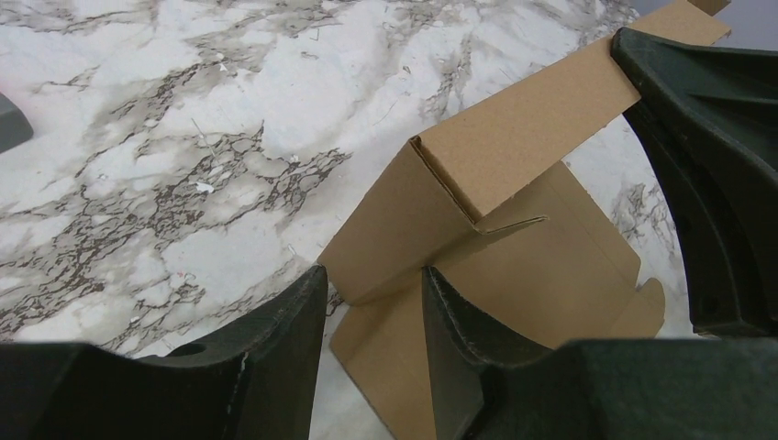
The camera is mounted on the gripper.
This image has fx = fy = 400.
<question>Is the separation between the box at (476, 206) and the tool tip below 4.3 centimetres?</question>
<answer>No.</answer>
